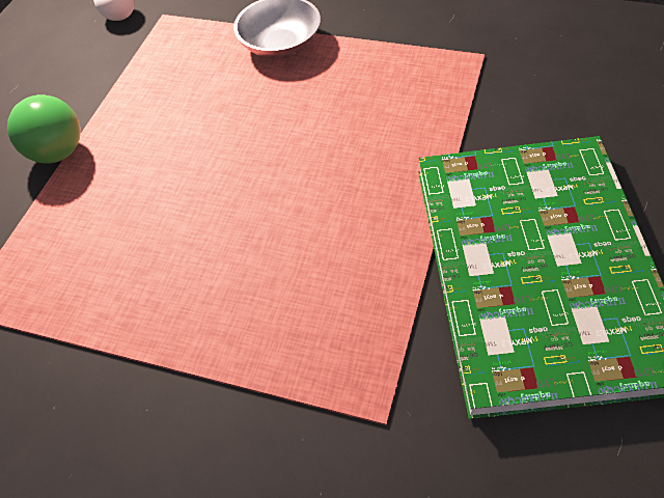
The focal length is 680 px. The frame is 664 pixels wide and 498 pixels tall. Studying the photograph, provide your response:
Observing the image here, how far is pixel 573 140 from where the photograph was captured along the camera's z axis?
53.3 centimetres

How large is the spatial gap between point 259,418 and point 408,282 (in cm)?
14.1

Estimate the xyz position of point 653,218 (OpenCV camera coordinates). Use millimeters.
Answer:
(239, -23, 509)

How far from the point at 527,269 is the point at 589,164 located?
0.362 ft

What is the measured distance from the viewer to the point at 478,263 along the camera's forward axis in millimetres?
475

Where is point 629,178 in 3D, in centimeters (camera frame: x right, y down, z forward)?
(23.2, -5.5, 53.2)

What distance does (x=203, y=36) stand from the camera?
0.676 metres

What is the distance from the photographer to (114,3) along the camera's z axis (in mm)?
679

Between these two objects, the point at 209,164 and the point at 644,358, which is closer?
the point at 644,358

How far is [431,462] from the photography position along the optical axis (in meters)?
0.419

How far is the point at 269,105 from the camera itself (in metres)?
0.611

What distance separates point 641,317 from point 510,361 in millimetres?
91

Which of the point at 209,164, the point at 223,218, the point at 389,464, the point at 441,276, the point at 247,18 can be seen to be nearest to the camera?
the point at 389,464

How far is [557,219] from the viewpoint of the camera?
0.491 meters

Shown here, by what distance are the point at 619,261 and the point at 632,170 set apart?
10.7cm

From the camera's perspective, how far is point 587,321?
44.2 centimetres

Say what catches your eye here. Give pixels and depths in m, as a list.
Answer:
- bowl [277, 27]: 0.668 m
- book [550, 281]: 0.462 m
- ball [44, 129]: 0.551 m

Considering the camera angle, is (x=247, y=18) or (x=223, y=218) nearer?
(x=223, y=218)
